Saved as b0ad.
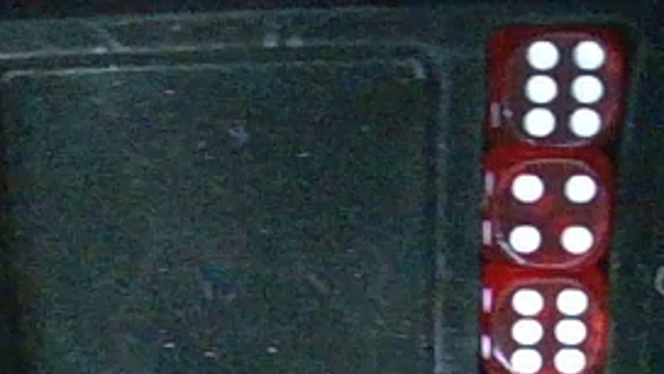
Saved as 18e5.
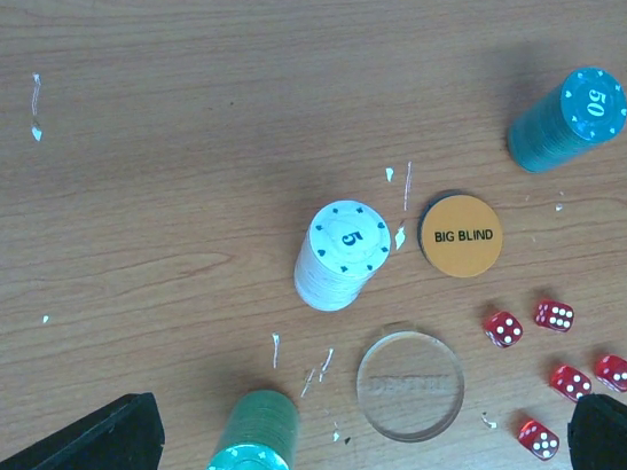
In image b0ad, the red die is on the right.
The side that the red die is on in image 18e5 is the right.
